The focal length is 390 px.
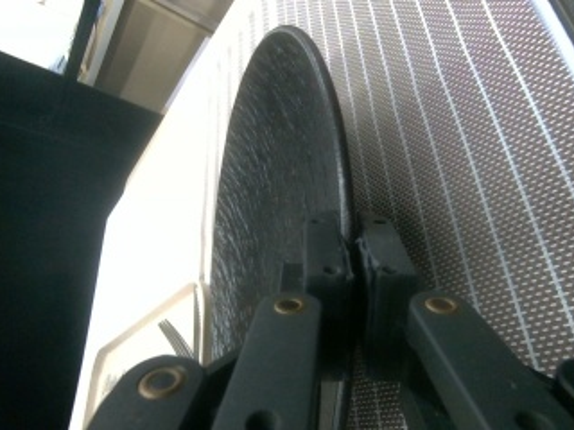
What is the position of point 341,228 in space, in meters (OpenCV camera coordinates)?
(0.014, 0.003, 0.097)

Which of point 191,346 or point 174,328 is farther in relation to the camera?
point 174,328

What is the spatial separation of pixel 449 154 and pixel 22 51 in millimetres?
1995

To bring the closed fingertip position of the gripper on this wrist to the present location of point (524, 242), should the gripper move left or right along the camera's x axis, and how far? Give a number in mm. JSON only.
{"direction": "right", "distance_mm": 57}

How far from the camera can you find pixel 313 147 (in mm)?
131

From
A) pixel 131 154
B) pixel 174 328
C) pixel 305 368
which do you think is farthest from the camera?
pixel 131 154

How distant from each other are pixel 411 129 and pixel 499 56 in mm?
43

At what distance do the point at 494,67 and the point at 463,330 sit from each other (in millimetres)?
117

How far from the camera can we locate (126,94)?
193.3cm

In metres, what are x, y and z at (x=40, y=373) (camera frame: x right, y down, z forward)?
(-0.811, 0.524, 1.327)

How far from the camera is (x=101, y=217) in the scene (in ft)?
4.967

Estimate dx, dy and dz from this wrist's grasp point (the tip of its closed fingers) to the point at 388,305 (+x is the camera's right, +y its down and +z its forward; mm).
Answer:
(4, 11, -37)

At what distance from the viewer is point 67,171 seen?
1477mm

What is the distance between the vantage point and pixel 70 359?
1.379 metres

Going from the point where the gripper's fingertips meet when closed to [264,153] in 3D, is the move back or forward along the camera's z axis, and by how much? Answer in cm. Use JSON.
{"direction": "forward", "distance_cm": 6.5}

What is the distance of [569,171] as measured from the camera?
10.9cm

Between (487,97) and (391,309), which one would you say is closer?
(391,309)

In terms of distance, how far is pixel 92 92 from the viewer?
55.62 inches

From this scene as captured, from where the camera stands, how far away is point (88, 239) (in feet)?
4.856

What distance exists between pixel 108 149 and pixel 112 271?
98.6 centimetres

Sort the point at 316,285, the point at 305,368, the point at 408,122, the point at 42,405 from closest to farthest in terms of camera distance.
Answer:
the point at 305,368, the point at 316,285, the point at 408,122, the point at 42,405

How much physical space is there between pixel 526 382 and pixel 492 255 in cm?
8.2

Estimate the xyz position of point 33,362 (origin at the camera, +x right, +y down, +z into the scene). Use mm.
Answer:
(-829, 486, 1320)

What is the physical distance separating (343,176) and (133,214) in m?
0.588

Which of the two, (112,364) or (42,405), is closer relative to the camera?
(112,364)

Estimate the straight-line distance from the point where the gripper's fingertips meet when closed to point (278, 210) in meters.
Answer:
0.055

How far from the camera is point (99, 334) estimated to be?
622 mm
